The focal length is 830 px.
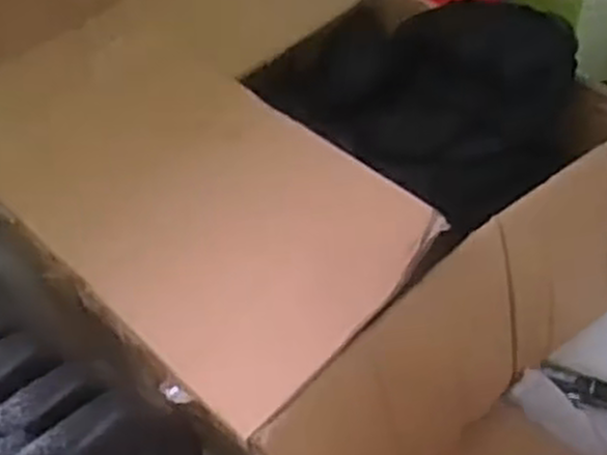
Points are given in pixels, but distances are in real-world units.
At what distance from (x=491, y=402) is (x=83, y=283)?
1.126 feet

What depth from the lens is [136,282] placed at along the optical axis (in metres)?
0.615

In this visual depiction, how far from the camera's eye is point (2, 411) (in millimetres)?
465

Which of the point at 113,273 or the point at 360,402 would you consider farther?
the point at 113,273

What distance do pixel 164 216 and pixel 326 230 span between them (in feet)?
0.447

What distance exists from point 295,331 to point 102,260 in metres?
0.178

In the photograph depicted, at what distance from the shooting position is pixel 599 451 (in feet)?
2.232

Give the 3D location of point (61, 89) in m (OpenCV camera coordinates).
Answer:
(-0.199, -0.112, 0.759)

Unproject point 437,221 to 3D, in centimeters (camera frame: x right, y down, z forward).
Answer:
(8.8, -0.4, 54.0)

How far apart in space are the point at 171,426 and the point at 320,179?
0.670 feet

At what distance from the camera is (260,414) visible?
19.99 inches

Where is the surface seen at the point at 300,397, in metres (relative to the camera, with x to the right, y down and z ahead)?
(-0.002, 0.106, 0.510)

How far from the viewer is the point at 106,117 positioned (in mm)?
730

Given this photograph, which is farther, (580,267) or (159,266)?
(580,267)

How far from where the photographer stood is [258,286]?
573 millimetres

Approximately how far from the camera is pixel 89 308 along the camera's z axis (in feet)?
2.053

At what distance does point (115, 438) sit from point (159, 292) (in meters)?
0.139

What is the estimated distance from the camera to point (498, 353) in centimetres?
67.4

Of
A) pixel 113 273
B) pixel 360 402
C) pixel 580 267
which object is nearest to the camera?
pixel 360 402

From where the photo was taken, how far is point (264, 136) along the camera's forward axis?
0.664 m

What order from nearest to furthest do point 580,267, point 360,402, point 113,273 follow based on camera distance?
1. point 360,402
2. point 113,273
3. point 580,267

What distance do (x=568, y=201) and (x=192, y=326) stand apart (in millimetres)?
307
